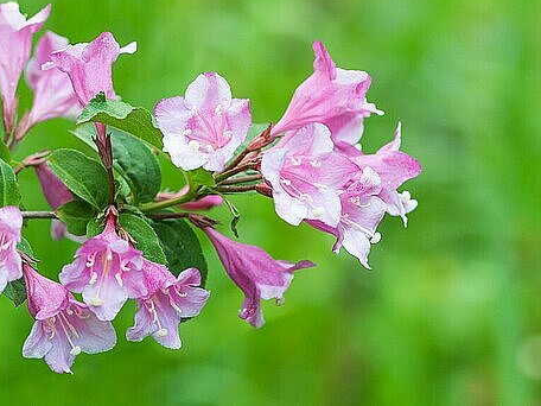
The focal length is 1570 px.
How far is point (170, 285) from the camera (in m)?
0.390
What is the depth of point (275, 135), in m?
0.420
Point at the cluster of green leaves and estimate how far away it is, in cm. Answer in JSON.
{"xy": [82, 178], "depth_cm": 41.1}
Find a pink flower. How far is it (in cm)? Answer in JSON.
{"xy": [5, 45], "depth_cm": 46.0}
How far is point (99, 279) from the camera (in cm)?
38.9
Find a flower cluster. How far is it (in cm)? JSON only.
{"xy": [134, 195], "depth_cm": 42.5}
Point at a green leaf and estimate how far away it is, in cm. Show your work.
Pixel: (122, 119)
Endpoints: (86, 106), (161, 133)
Size in the image = √((161 - 86)² + (133 - 106)²) = 80 px
True size ≈ 2.0 cm
Depth = focal length × true size / size in the image = 1570 × 2.0 / 80 = 39.2 cm
